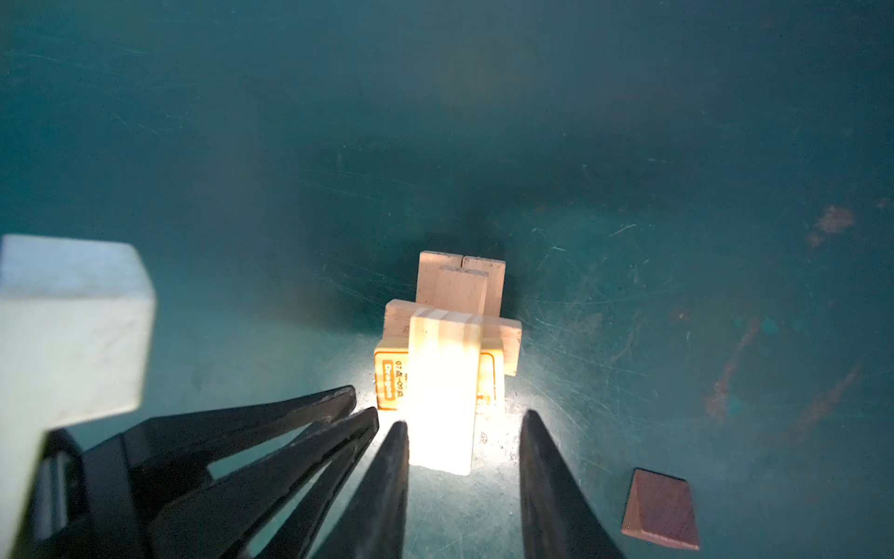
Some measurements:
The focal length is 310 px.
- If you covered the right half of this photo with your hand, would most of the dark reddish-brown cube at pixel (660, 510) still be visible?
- No
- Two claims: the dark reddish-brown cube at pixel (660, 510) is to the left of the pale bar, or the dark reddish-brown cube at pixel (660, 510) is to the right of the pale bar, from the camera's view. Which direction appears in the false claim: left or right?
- Left
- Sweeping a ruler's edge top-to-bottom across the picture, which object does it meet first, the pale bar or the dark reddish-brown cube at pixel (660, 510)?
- The pale bar
